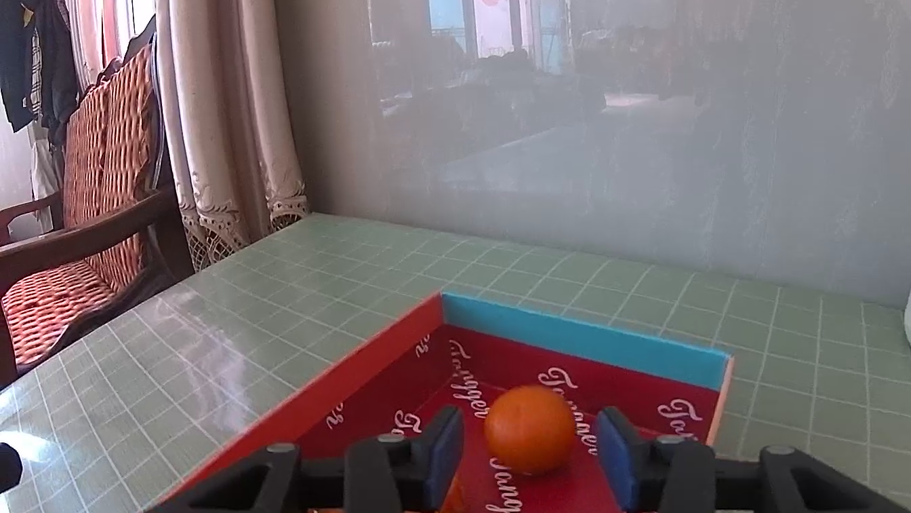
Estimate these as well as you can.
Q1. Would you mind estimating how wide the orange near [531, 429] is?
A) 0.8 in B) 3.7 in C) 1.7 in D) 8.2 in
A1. C) 1.7 in

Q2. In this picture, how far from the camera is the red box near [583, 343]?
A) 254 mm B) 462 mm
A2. A) 254 mm

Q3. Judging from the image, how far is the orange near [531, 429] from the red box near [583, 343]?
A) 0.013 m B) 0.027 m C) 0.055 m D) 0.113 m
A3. C) 0.055 m

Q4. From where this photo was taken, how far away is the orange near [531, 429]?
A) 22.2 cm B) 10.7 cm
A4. A) 22.2 cm

